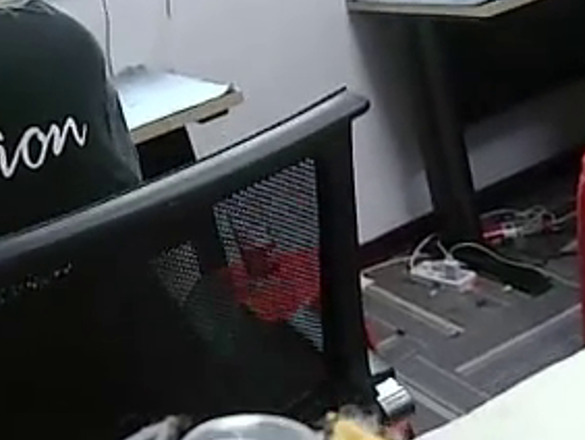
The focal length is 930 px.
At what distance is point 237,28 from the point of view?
7.461 feet

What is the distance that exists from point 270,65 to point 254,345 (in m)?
1.649

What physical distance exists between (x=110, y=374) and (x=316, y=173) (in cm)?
21.6

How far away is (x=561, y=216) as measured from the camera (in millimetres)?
2371

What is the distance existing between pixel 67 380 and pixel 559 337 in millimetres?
1383

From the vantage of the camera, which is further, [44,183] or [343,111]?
[44,183]

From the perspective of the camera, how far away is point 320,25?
2.360 metres

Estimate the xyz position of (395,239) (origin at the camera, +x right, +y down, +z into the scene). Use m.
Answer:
(0.277, 0.053, 2.523)

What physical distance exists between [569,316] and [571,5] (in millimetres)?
828

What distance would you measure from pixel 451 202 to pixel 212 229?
1795 millimetres

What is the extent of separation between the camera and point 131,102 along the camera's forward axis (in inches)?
71.35

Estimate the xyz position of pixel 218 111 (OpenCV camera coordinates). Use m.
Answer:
(-0.131, -0.194, 1.670)

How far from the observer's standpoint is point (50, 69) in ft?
2.743

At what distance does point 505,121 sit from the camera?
2465mm

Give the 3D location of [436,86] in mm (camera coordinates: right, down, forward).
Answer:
(347, -322, 2273)

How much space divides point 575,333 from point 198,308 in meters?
1.338

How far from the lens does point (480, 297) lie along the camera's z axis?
2104 millimetres

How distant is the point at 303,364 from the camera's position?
785mm

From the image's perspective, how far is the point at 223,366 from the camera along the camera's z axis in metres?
0.744
